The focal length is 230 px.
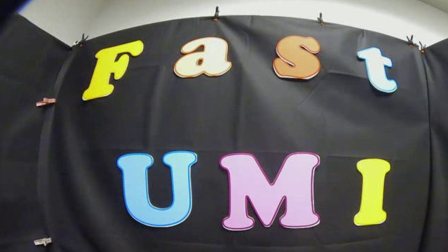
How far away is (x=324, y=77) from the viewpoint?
85.1 cm

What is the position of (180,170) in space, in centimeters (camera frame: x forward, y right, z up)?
(81.6, -16.6, -17.7)

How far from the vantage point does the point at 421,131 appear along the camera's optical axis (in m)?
0.74

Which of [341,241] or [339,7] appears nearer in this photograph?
[341,241]

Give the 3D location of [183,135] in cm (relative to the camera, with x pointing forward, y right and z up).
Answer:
(84.8, -15.2, -3.7)

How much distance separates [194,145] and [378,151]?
0.73 meters

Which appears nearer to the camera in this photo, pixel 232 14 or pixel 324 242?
pixel 324 242

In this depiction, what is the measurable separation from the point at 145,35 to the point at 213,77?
0.50 metres

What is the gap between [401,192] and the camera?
681 millimetres

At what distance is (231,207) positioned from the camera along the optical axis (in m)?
0.76

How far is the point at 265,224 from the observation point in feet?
2.38

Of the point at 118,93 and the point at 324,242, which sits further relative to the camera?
the point at 118,93

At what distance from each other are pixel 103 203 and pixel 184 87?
2.121 ft

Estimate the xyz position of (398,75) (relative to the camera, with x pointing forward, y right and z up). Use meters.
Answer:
(0.823, 0.782, 0.333)

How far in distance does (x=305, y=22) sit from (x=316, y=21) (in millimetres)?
56

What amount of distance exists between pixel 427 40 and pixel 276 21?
3.050 feet

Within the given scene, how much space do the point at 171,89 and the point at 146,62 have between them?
238mm

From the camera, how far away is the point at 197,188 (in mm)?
791

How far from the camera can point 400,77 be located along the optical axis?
82.0cm

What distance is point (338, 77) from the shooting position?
84.5 cm

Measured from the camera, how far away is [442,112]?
683 millimetres
